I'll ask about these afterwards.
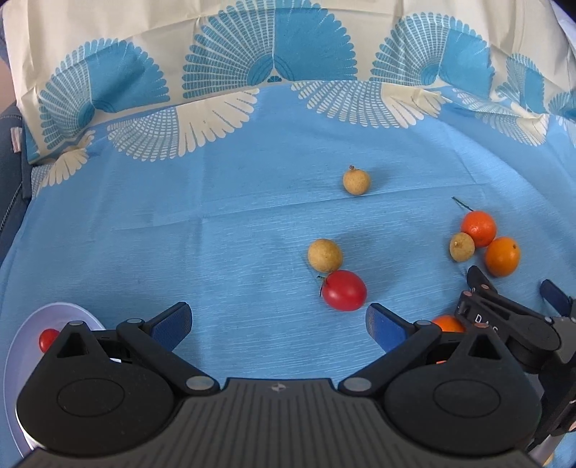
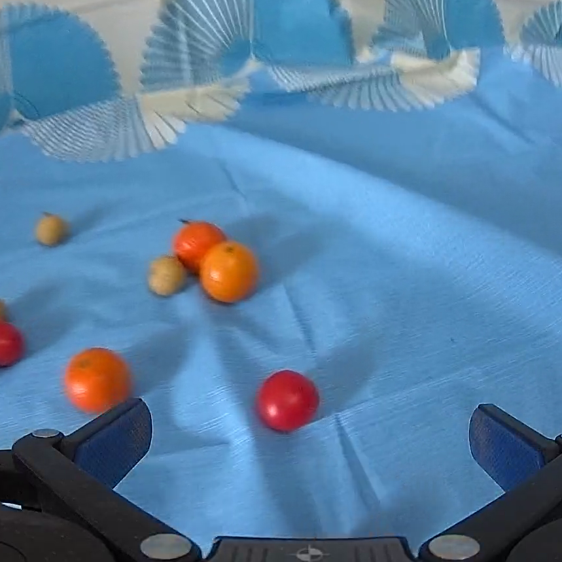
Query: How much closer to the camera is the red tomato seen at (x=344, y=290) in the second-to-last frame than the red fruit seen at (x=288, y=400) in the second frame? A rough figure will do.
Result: 2 inches
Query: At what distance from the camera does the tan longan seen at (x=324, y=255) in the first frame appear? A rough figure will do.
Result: 8 inches
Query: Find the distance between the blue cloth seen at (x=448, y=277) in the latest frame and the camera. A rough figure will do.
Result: 12 inches
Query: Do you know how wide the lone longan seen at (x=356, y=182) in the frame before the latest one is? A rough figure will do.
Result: 1 inch
